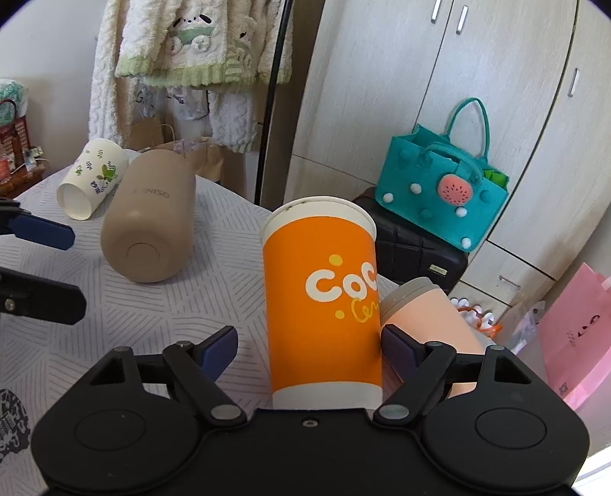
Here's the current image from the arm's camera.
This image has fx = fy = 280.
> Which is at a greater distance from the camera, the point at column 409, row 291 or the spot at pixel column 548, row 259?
the spot at pixel column 548, row 259
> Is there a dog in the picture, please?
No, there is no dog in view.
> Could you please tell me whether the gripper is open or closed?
It is open.
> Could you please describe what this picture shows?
A black gripper reaches towards several cups and a beige bottle-like container on a patterned surface, with hanging clothes, cupboards and a teal bag in the background.
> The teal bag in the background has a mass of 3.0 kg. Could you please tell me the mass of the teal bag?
3.0 kg
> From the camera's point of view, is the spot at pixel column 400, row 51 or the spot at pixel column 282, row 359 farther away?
the spot at pixel column 400, row 51
